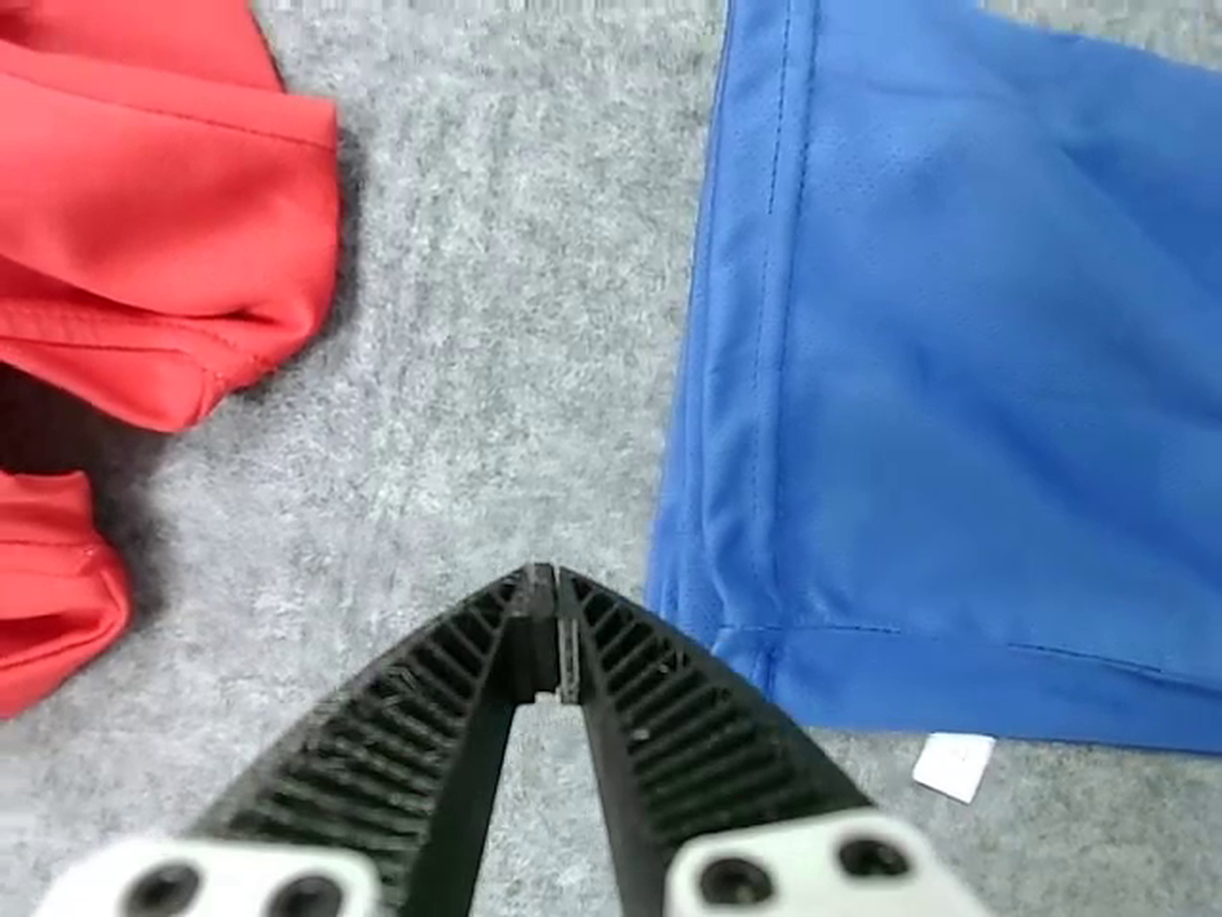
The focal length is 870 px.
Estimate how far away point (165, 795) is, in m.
0.218
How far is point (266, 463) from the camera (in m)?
0.211
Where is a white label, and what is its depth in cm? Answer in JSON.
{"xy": [951, 763], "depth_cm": 20.5}
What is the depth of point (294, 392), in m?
0.210
